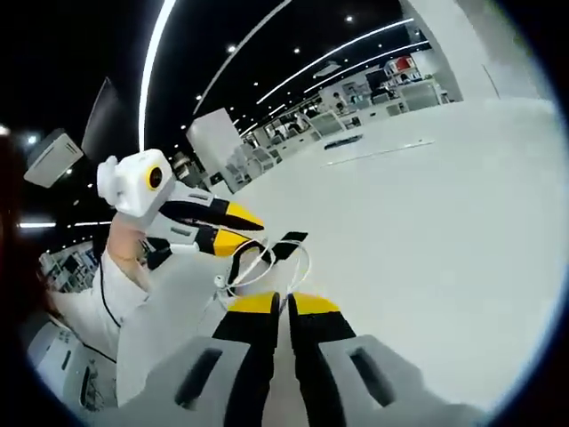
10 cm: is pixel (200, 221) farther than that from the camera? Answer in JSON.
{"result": true}
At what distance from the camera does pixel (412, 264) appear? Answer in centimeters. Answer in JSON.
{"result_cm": 10.6}
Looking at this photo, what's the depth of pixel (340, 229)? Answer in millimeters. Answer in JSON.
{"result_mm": 194}
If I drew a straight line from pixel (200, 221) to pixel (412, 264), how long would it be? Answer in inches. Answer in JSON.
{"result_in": 9.4}
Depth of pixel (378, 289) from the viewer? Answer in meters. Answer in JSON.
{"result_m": 0.108}
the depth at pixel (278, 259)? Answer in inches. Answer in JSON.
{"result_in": 7.7}
